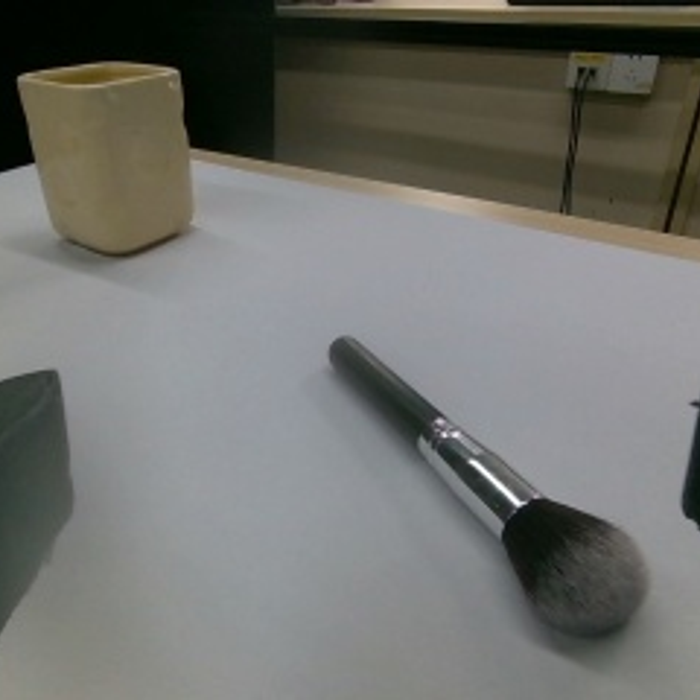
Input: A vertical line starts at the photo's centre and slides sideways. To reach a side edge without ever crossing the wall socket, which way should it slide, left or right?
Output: left
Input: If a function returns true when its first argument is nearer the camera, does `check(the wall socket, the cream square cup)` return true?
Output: no
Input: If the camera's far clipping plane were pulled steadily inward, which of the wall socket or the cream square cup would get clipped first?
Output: the wall socket
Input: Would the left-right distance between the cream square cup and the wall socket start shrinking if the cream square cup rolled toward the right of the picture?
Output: yes
